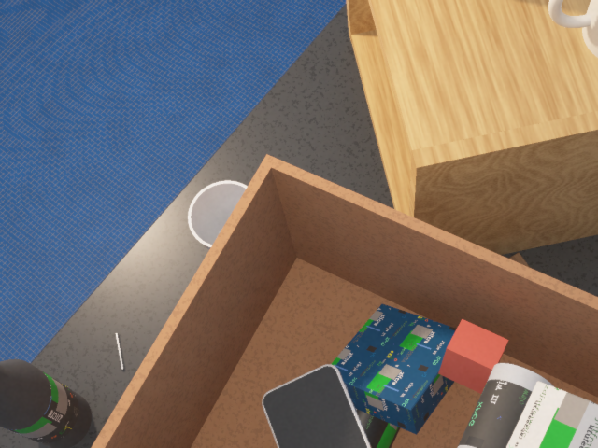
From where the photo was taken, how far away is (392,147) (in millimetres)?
961

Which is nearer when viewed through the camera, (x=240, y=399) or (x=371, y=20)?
(x=240, y=399)

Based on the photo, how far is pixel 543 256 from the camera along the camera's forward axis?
0.910m

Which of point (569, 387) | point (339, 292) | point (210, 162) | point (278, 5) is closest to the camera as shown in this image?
point (569, 387)

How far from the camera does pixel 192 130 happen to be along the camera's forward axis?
6.196ft

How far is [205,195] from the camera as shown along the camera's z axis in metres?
0.898

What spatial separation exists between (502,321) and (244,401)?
0.905 feet

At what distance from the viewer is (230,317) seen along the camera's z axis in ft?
2.644

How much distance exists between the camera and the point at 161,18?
6.626ft

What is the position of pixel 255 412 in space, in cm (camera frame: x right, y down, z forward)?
(-4.4, 19.2, 87.1)

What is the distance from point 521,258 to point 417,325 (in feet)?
0.500

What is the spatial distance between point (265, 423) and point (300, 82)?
1.338 ft

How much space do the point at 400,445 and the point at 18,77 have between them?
58.56 inches

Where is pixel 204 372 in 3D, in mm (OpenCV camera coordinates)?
(-89, 140, 803)

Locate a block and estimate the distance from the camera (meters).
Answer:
(472, 356), 0.716 meters

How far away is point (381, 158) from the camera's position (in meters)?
0.972

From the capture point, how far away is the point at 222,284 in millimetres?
747
